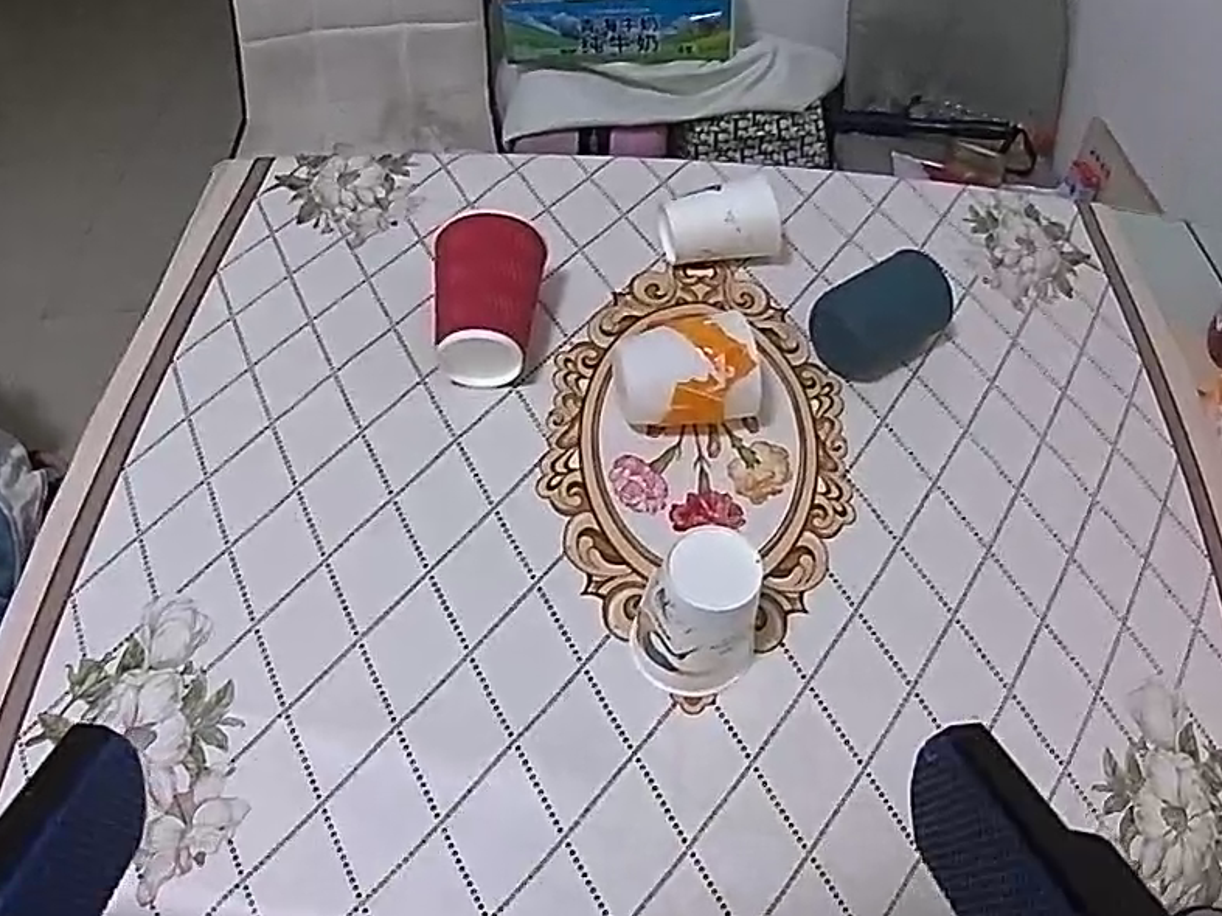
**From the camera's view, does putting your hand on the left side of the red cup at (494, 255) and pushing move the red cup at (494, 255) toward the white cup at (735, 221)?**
yes

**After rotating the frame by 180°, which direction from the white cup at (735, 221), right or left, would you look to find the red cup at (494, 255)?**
right

